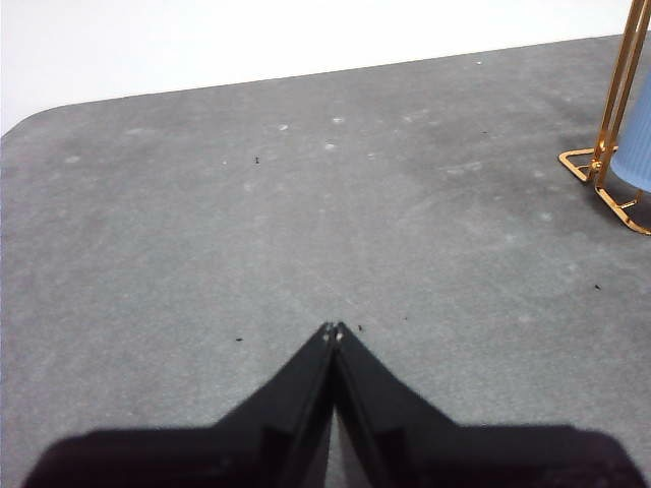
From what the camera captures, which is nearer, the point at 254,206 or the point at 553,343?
the point at 553,343

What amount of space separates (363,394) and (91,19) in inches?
28.55

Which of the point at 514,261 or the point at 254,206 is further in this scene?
the point at 254,206

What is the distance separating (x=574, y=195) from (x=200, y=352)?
29.8 centimetres

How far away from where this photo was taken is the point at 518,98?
0.535m

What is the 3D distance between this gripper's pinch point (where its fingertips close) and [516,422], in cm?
13.1

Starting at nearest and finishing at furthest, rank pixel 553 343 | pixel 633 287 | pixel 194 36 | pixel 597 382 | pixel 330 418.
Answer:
pixel 330 418 → pixel 597 382 → pixel 553 343 → pixel 633 287 → pixel 194 36

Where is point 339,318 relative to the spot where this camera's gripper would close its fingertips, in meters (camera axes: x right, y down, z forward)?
(0.004, 0.018, 0.148)

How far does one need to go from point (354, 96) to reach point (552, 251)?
36.9 cm

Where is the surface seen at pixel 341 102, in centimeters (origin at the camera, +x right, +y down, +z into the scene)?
(1.0, -18.1, 58.7)

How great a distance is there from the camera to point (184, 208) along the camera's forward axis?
1.335 feet

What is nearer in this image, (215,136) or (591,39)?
(215,136)

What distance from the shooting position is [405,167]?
428mm

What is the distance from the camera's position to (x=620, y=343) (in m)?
0.245

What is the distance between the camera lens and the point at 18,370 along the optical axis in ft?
0.896

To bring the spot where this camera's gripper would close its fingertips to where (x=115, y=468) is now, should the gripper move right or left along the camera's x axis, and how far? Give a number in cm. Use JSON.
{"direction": "left", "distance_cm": 2.4}

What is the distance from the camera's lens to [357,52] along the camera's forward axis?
0.692 meters

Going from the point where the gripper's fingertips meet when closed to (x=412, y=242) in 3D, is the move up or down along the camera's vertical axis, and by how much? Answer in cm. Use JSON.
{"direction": "up", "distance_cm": 2.8}

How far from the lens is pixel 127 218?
0.403 meters

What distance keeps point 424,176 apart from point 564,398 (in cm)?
23.2

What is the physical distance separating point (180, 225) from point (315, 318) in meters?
0.167

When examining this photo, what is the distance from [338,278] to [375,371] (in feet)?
0.695

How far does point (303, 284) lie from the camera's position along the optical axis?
309 mm

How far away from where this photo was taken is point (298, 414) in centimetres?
8.2

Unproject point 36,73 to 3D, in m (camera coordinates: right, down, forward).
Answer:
(-0.428, -0.246, 0.666)

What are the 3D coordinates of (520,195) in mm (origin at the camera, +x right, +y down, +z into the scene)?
(149, -39, 370)

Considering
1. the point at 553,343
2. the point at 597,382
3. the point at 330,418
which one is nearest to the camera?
the point at 330,418
